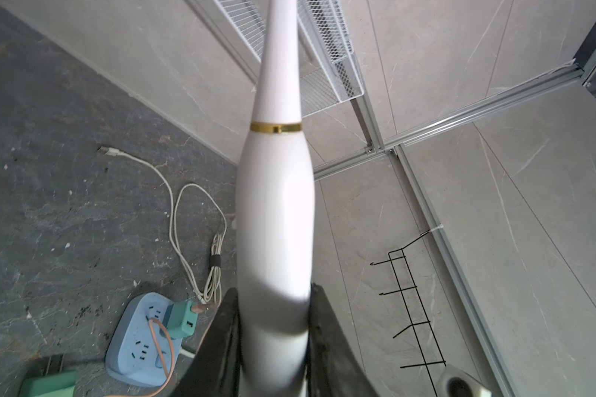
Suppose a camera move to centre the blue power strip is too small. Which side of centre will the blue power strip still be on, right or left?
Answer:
Left
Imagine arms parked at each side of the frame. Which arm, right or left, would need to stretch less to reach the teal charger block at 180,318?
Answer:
Left
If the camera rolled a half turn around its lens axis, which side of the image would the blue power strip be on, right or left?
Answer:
Right
